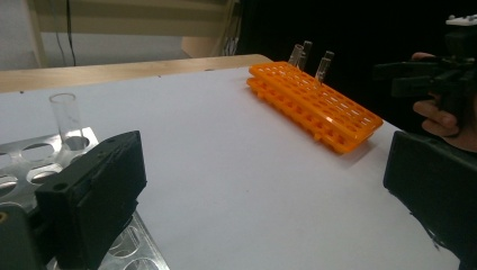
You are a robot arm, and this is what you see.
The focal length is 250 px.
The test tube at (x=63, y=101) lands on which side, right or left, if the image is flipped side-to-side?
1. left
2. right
2. right
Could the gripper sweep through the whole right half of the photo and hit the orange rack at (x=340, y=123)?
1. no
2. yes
2. yes
